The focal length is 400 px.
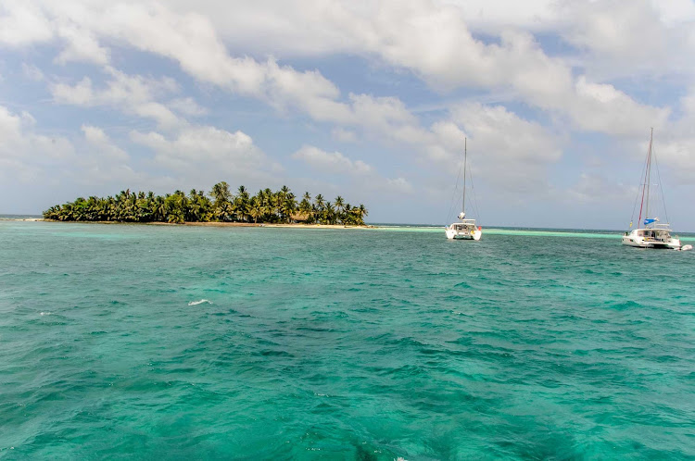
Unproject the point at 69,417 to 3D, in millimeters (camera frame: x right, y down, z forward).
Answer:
(-5408, 3627, 7812)

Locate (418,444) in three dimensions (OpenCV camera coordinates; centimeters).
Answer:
(127, 385, 721)

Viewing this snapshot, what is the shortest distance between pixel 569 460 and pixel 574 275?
2981 centimetres

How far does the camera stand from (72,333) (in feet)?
43.5

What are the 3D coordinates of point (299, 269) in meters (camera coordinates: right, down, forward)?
(-3.82, 3.15, 32.19)

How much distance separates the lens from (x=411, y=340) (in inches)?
538

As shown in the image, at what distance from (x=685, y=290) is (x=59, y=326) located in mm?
34961

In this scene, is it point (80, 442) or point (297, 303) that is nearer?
point (80, 442)

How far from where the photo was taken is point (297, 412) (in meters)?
8.28

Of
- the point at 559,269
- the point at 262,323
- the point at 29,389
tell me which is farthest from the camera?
the point at 559,269

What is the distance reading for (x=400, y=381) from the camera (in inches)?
396

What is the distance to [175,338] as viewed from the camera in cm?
1304

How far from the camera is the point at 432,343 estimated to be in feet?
43.7

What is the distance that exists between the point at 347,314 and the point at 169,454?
11013 mm

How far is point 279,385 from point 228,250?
41036 millimetres

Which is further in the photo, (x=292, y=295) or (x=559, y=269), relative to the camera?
(x=559, y=269)

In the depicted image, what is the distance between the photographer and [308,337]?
1355cm

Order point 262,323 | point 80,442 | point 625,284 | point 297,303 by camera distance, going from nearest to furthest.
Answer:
point 80,442 < point 262,323 < point 297,303 < point 625,284

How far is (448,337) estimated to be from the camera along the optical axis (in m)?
14.2

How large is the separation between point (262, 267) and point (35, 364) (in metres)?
22.2

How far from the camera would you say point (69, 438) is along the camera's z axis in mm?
7082

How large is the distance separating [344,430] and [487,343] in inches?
297

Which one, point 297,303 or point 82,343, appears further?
point 297,303
